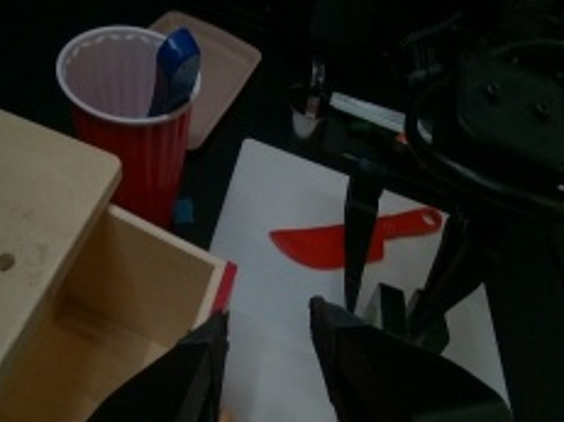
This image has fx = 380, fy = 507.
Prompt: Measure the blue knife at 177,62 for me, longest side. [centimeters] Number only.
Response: 5

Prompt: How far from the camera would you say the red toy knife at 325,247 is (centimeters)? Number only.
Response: 36

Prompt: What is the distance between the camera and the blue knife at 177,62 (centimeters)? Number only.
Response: 21

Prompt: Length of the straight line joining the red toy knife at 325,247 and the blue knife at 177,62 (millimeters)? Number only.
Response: 199

